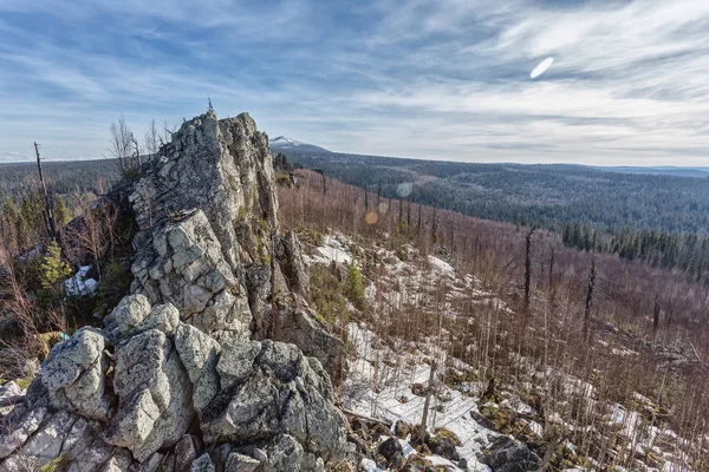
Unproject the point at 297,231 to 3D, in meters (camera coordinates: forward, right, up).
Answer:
(44.62, -7.15, 0.52)

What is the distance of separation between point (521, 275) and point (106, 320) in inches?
3206

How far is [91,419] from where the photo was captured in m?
10.2

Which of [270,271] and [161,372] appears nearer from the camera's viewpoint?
[161,372]

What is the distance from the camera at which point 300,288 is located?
25.6 m

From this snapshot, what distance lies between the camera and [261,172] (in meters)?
27.7

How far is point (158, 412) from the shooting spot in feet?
34.7

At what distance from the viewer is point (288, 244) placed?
26.0m

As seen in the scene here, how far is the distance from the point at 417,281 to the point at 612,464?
32.1 m

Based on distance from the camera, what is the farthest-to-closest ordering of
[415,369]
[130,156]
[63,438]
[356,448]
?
1. [130,156]
2. [415,369]
3. [356,448]
4. [63,438]

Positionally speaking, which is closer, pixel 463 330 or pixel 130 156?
pixel 463 330

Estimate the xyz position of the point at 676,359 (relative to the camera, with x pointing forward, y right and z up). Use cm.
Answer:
(4506, 4054, -1555)

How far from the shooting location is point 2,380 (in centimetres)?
1395

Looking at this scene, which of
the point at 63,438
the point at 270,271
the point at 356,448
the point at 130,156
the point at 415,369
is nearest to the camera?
the point at 63,438

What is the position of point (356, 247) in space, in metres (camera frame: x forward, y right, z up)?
(51.06, 0.25, -1.60)

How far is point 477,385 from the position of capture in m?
26.9

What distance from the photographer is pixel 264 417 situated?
38.0 ft

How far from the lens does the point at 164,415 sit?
10.7 m

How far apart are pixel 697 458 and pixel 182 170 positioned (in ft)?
111

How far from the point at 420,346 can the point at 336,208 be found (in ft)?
151

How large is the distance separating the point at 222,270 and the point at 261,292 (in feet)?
12.0

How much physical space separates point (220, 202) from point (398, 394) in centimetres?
1675

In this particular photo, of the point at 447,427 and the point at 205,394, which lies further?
the point at 447,427
